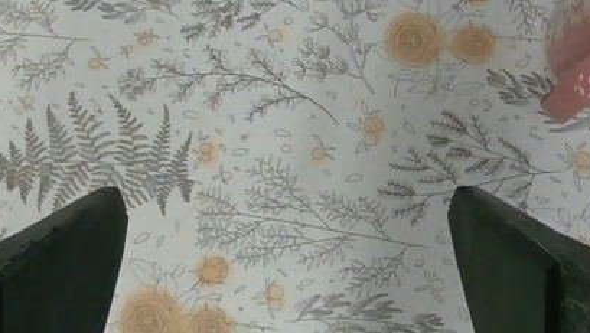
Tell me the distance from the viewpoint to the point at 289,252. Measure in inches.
It's 16.7 in away.
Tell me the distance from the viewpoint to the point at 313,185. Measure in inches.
It's 16.8 in away.
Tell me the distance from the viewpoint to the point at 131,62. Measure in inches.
It's 17.6 in away.
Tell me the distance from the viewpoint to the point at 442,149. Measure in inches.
It's 16.5 in away.
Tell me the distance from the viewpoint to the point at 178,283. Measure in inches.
It's 17.0 in away.
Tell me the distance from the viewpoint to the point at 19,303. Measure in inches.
It's 3.7 in away.
